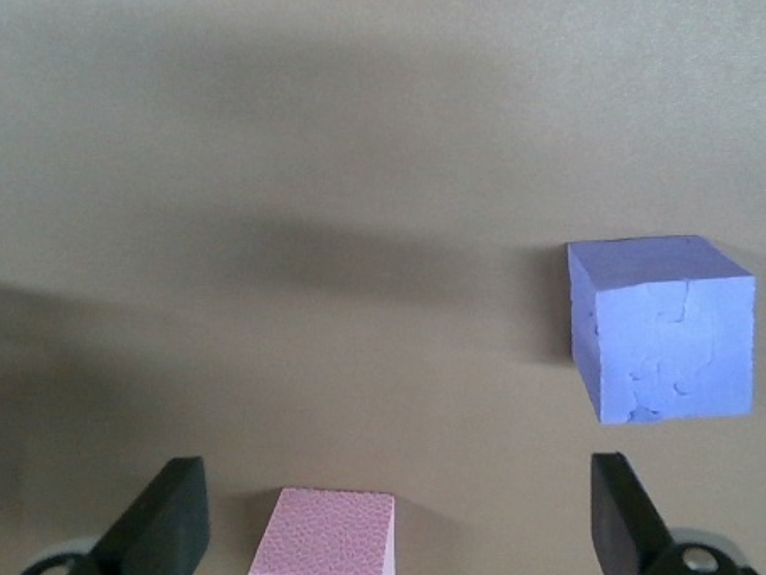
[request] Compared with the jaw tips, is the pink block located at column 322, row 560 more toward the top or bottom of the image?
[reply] bottom
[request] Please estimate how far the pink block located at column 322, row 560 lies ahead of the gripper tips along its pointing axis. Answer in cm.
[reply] 12.3 cm
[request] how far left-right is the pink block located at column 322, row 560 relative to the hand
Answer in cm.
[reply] 4.4 cm to the left
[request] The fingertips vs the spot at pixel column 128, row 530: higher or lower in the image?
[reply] higher
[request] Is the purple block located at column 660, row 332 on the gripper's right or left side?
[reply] right
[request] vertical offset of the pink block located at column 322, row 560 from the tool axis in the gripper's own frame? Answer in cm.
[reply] 10.9 cm down
